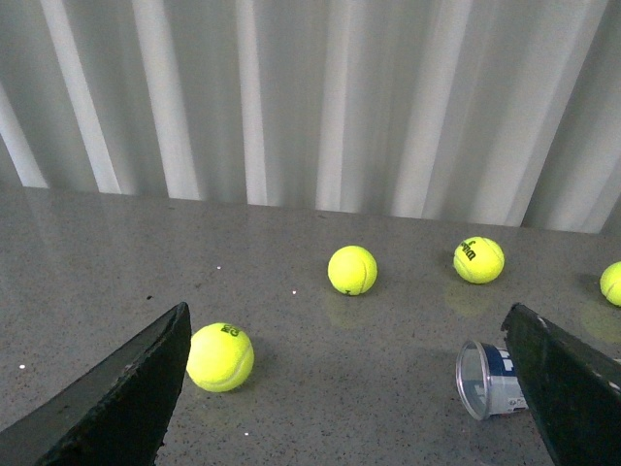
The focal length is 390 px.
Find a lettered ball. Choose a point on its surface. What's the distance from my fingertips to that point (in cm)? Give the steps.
Where the fingertips would meet: pixel (344, 320), depth ≈ 10.2 cm
Lettered ball: pixel (479, 257), depth ≈ 53.7 cm
Ahead = object depth - fingertip depth = 53.7 - 10.2 = 43.5 cm
Right of the fingertips ≈ 22.7 cm
Down from the fingertips ≈ 0.5 cm
Distance = sqrt(ahead^2 + right^2 + down^2) = sqrt(43.5^2 + 22.7^2 + 0.5^2) = 49.1 cm
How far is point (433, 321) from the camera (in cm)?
49.7
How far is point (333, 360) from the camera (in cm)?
43.4
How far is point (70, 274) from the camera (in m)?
0.538
